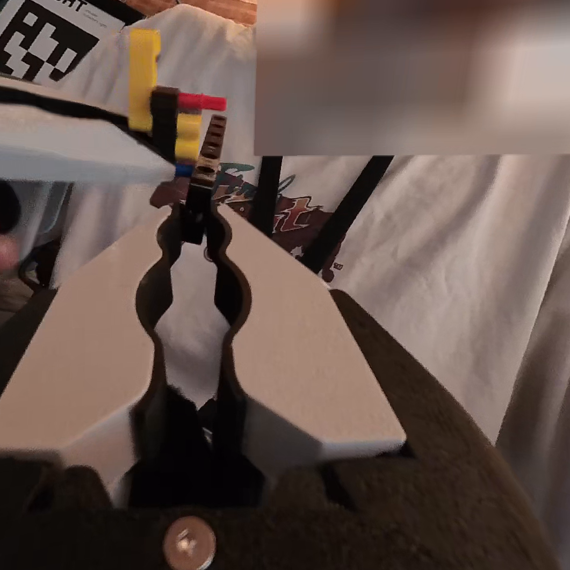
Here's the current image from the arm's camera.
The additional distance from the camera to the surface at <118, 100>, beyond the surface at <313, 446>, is 0.287 metres.
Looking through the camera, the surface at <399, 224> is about 0.308 metres away.
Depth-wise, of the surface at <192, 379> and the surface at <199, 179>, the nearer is the surface at <199, 179>.
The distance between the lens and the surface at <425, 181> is 0.315 metres.
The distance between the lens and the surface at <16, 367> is 0.069 metres.
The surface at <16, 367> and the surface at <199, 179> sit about 0.086 metres from each other.
